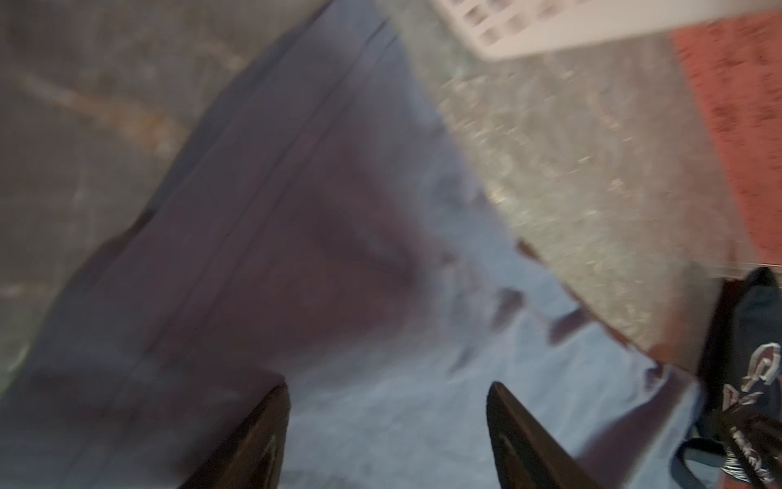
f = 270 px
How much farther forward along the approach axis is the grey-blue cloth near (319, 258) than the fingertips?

The grey-blue cloth near (319, 258): 3.2 cm.

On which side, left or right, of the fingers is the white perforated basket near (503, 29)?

The white perforated basket near (503, 29)? right.

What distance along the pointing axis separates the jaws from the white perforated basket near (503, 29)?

That'd be 7.6 cm.

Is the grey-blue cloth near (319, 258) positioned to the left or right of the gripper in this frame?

Left, as far as I can tell.

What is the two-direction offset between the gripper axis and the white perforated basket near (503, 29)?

It's 4.9 cm to the right and 11.0 cm up.

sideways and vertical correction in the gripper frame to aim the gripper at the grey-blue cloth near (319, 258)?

The in-plane displacement from the gripper axis to the grey-blue cloth near (319, 258) amounts to 2.6 cm to the left and 3.5 cm up.

